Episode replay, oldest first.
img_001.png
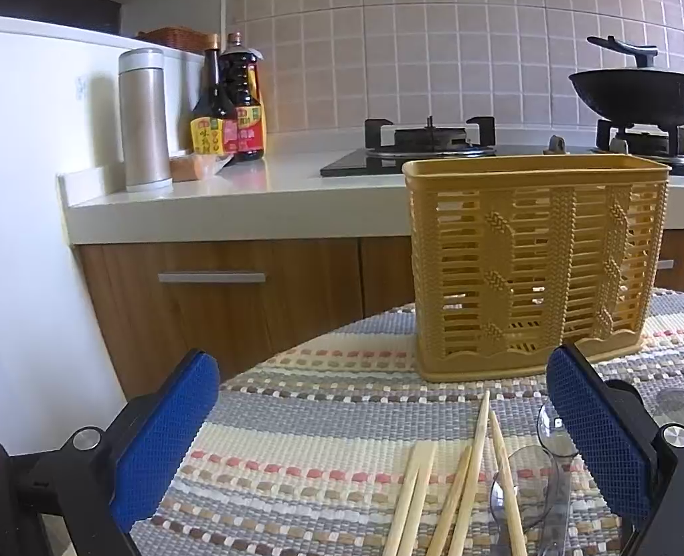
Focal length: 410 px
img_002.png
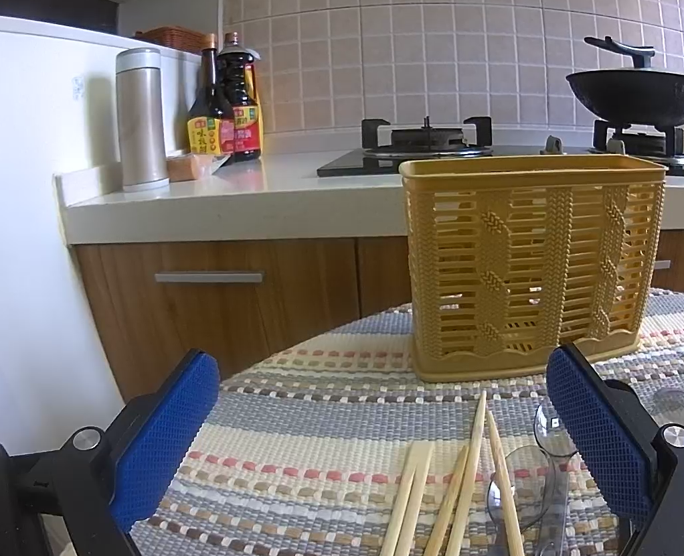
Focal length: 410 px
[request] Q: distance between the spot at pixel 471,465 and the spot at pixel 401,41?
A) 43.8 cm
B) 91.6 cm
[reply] B) 91.6 cm
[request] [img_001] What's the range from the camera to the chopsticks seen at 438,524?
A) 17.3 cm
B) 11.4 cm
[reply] A) 17.3 cm
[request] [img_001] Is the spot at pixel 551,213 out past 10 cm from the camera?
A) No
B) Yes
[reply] B) Yes
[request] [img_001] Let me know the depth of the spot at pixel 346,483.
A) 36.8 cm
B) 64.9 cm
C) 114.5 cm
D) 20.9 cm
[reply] D) 20.9 cm
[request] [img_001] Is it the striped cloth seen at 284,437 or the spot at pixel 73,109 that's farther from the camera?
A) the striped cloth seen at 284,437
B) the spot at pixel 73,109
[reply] B) the spot at pixel 73,109
